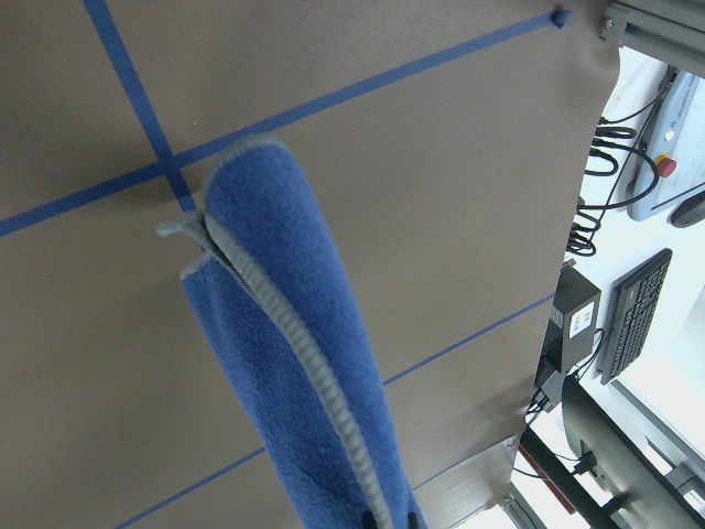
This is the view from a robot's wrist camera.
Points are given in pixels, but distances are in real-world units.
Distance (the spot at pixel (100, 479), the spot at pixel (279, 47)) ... 444 mm
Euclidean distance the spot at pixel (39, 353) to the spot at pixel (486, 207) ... 420 mm
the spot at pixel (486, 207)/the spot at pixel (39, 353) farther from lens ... the spot at pixel (486, 207)
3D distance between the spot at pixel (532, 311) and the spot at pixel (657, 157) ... 297 mm
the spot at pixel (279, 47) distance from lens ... 325 mm
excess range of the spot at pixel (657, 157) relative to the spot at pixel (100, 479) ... 246 mm
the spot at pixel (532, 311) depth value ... 731 mm
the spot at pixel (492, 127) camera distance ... 461 mm
